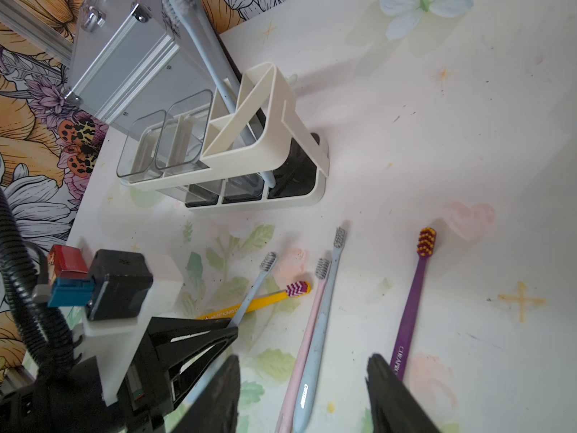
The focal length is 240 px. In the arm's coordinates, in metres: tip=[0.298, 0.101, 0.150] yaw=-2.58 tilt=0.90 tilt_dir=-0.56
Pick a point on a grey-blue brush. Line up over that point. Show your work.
Grey-blue brush: at (218, 86)
Going straight down, the gripper lands at: (382, 336)
Error right in the picture ≈ -0.109 m
Error up in the picture ≈ 0.208 m
Picture right, in the arm's axes = (cos(yaw), sin(yaw)) = (cos(-2.58), sin(-2.58)) = (-0.846, -0.533)
Picture up, in the arm's axes = (-sin(yaw), cos(yaw)) = (0.533, -0.846)
Move = error right · picture right + error up · picture up = -0.109 · (-0.846, -0.533) + 0.208 · (0.533, -0.846) = (0.203, -0.118) m
Target = tip + move = (0.298, 0.101) + (0.203, -0.118) = (0.501, -0.017) m
Distance to move = √(0.203² + (-0.118)²) = 0.235 m
Lined up before moving (within 0.02 m)? 0.235 ≥ 0.02, so no
